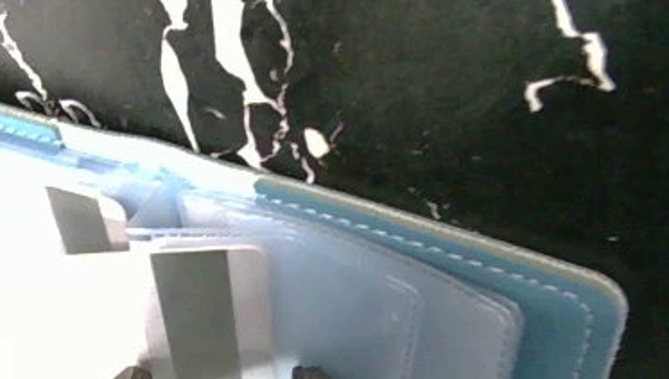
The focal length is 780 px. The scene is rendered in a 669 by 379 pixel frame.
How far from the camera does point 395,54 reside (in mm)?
105

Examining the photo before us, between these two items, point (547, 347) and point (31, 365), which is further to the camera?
point (31, 365)

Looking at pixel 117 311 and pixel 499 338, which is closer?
pixel 499 338

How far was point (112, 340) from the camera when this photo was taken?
0.140m

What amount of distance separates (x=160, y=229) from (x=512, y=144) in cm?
6.4

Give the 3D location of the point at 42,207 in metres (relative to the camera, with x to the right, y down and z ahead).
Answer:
(-0.058, 0.003, 0.150)

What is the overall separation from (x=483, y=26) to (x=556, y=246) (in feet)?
0.103

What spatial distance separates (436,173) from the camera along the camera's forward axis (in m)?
0.111

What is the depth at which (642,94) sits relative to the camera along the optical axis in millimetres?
91

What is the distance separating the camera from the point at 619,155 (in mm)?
96

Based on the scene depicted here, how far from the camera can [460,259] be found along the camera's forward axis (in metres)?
0.113

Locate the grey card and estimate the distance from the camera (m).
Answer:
(203, 336), 0.141 m

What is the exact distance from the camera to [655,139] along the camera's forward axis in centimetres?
9.3

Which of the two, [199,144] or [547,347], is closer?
[547,347]

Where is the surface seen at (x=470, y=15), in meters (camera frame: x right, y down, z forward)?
(0.016, -0.020, 0.097)

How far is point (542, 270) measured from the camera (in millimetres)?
108

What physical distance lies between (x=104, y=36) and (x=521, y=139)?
71 millimetres
